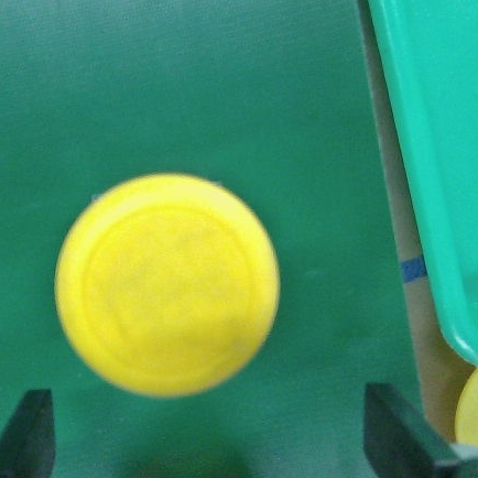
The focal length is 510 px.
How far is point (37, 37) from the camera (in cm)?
14.8
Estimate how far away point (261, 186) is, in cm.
15.4
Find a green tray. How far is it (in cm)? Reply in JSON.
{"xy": [443, 4], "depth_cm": 21.2}
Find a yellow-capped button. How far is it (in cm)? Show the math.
Location: (169, 284)
Edges: (56, 285), (279, 285)
Apparent size = 279 − 56 = 223 px
Physical size ≈ 6.4 cm
Distance from the camera = focal length × physical size ÷ apparent size = 510 × 6.4 ÷ 223 = 14.6 cm
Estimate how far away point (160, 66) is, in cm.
15.0
